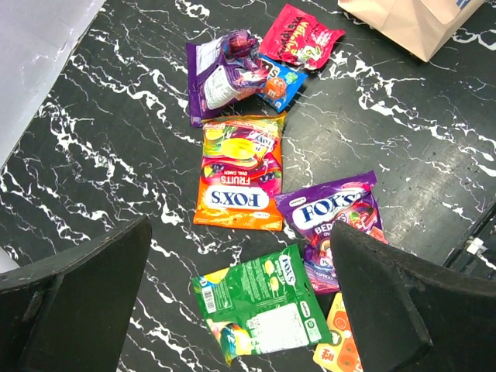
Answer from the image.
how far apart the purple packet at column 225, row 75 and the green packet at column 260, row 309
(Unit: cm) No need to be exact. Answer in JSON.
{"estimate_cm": 32}
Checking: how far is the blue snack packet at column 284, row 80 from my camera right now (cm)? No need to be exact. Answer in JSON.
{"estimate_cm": 44}
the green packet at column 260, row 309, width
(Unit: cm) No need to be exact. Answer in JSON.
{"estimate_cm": 16}
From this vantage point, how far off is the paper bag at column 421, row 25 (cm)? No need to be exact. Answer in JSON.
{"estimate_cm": 36}
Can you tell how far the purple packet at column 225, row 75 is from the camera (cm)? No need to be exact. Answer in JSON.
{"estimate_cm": 40}
